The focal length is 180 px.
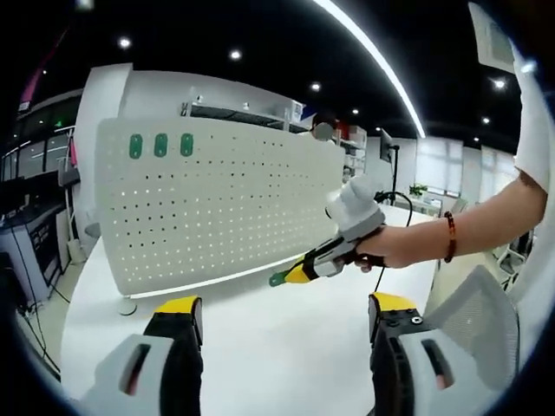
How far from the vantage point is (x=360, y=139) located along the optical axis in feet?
14.993

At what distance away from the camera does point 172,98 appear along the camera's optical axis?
1.939 m

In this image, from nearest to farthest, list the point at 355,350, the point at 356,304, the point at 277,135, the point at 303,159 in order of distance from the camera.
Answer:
the point at 355,350 < the point at 356,304 < the point at 277,135 < the point at 303,159

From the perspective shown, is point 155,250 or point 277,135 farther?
point 277,135

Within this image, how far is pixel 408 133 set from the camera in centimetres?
433.6

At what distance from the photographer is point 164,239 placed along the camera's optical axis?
31.1cm

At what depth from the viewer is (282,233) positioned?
0.512m

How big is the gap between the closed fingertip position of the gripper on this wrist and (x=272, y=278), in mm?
176

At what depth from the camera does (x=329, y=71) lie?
8.120 ft

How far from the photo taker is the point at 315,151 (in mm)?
523

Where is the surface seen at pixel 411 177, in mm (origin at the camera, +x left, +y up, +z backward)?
(-4033, 1095, -4628)

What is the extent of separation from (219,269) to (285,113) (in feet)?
8.965

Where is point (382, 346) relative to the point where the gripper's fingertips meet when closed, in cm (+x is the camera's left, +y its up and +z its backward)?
(-4.7, -0.9, 6.8)

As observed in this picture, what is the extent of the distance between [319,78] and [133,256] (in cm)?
376.6

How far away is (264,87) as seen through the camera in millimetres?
2839

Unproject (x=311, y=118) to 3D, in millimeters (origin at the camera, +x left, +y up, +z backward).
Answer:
(-674, 2160, -3790)

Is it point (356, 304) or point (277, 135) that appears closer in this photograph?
point (356, 304)

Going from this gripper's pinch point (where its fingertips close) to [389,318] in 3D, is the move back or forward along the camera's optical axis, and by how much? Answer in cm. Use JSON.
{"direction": "back", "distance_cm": 5.5}

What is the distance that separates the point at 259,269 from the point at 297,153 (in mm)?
334

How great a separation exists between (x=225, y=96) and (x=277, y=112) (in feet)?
3.148

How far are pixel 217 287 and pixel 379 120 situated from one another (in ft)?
18.570

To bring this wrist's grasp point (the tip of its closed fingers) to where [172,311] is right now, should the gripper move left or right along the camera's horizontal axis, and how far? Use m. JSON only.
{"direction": "left", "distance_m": 0.059}

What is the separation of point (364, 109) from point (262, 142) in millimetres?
4782

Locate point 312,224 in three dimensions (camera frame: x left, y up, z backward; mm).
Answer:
(-98, -38, -591)

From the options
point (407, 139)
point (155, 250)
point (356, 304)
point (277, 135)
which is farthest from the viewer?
point (407, 139)

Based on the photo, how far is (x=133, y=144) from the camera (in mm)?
231

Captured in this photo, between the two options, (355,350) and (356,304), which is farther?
(356,304)
